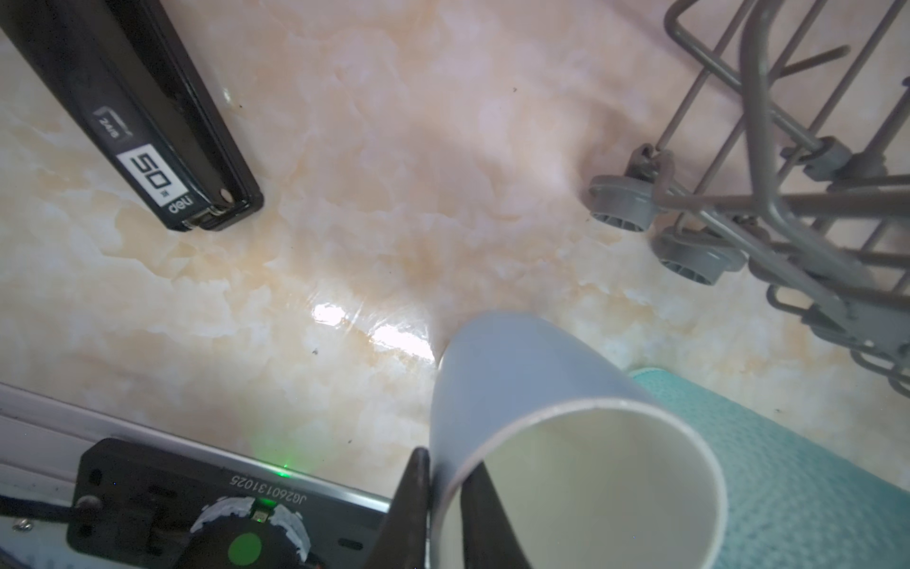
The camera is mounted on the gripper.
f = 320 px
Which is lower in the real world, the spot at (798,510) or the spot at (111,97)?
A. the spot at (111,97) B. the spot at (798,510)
A
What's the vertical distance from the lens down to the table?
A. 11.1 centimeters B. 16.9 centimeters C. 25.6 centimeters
B
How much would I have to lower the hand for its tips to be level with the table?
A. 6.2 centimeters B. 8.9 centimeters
B
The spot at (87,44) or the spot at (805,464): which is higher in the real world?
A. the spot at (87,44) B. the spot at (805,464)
B
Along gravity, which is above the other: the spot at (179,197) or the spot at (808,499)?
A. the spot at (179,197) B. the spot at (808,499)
B
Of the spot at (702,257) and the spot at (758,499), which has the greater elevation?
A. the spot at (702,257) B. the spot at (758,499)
B
